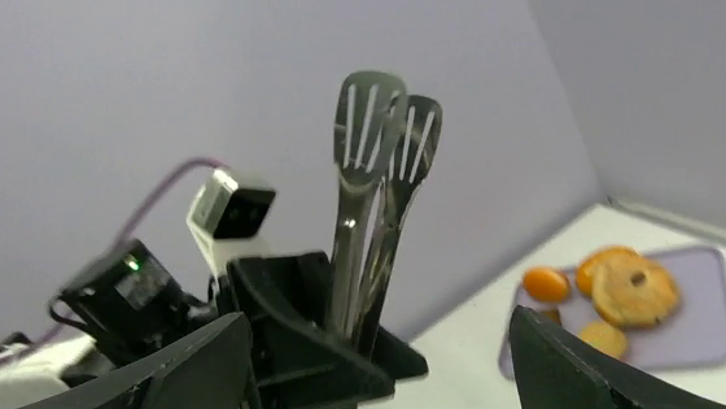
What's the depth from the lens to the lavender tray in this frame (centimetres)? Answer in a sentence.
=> From the viewpoint of this photo, the lavender tray is 61.8 centimeters away.
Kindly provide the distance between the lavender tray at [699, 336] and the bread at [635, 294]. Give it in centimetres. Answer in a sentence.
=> The real-world distance between the lavender tray at [699, 336] and the bread at [635, 294] is approximately 8.7 centimeters.
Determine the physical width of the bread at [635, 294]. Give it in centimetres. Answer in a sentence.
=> Side to side, the width of the bread at [635, 294] is about 10.4 centimeters.
